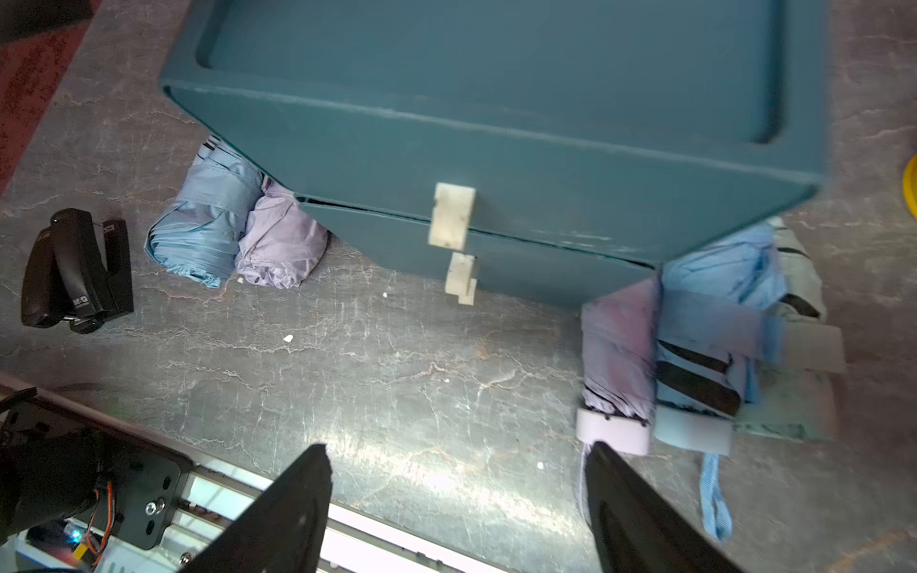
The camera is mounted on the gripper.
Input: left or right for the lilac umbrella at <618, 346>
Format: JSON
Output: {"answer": "right"}
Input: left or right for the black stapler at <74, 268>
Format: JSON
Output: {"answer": "left"}
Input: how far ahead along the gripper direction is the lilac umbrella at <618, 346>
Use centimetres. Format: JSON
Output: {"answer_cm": 13.9}
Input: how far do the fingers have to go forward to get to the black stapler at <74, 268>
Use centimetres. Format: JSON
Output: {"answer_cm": 21.0}
